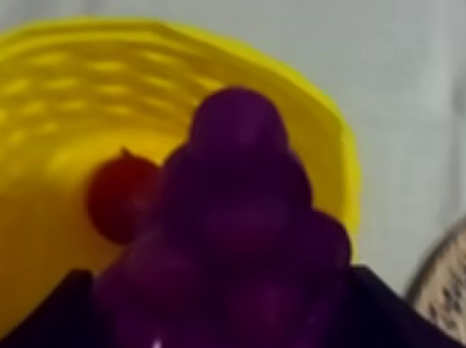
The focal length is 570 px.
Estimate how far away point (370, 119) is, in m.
0.351
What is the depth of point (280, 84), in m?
0.246
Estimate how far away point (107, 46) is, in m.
0.253
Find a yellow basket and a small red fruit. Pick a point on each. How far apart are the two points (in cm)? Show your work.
Yellow basket: at (74, 89), depth ≈ 28.6 cm
Small red fruit: at (125, 180), depth ≈ 29.4 cm
Gap in the image plane ≈ 5.4 cm
Depth gap = 29.4 - 28.6 = 0.8 cm
Total distance = √(gap in the image plane² + depth gap²) = √(5.4² + 0.8²) = 5.5 cm
